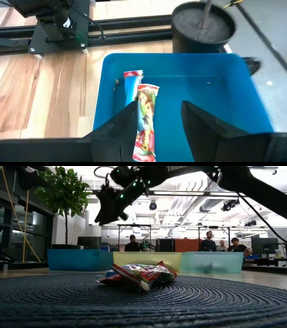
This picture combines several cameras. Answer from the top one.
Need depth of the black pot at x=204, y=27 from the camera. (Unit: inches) about 10.6 inches
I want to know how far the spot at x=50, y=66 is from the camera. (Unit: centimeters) about 32.4 centimeters
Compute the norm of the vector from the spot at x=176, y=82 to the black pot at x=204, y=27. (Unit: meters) about 0.120 meters
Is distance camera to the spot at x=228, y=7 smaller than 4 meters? yes
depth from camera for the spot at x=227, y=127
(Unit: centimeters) about 6.5 centimeters
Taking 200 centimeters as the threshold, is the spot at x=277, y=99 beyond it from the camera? no
